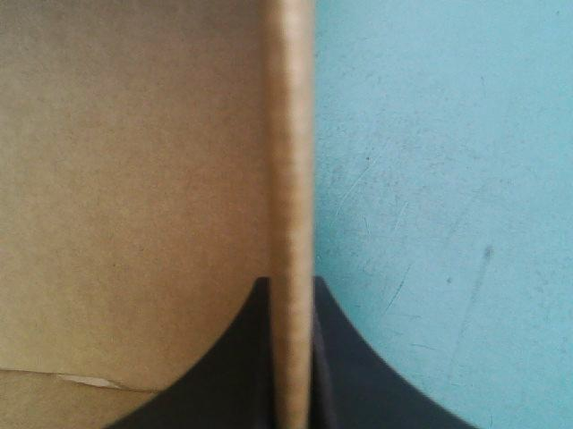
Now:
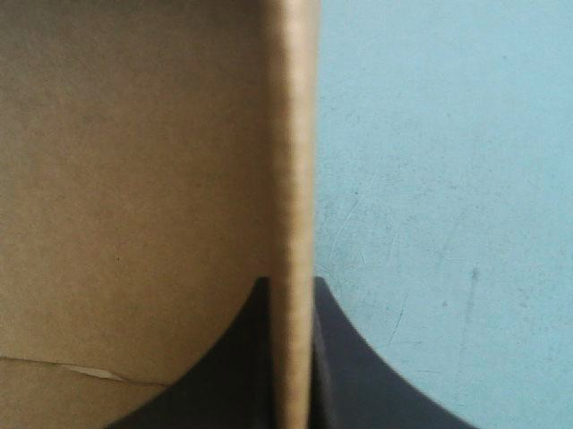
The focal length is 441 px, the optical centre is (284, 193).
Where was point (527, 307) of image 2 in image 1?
[545, 292]
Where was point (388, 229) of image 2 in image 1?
[397, 197]
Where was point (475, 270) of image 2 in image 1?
[490, 248]
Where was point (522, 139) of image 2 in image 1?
[566, 108]
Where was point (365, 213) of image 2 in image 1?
[375, 179]
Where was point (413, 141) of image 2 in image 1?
[436, 105]
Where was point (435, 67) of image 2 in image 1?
[473, 23]
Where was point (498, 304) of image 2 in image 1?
[510, 286]
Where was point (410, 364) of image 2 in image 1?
[404, 336]
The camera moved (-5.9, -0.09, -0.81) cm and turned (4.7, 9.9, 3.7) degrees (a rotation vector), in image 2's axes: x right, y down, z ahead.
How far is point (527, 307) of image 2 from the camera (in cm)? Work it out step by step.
Same point in image 1: (545, 292)
Lens distortion: small
Without the rotation = (545, 292) rotated by (-4.7, -9.9, -3.7) degrees = (461, 307)
Shift in x = 461 - 527 = -66 px
Pixels from centre = 461 - 284 = 177 px
Depth = (focal length * move right - pixels from centre * move ahead) / shift = (441 * (-5.9) - 177 * (-0.81)) / (-66) = (-2601.9 - (-143.37)) / (-66) = -2458.53 / (-66) = 37.3 cm
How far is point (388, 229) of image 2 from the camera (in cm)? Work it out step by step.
Same point in image 1: (397, 197)
Lens distortion: small
Without the rotation = (397, 197) rotated by (-4.7, -9.9, -3.7) degrees = (320, 228)
Shift in x = 320 - 388 = -68 px
Pixels from centre = 320 - 284 = 36 px
Depth = (focal length * move right - pixels from centre * move ahead) / shift = (441 * (-5.9) - 36 * (-0.81)) / (-68) = (-2601.9 - (-29.16)) / (-68) = -2572.74 / (-68) = 37.8 cm
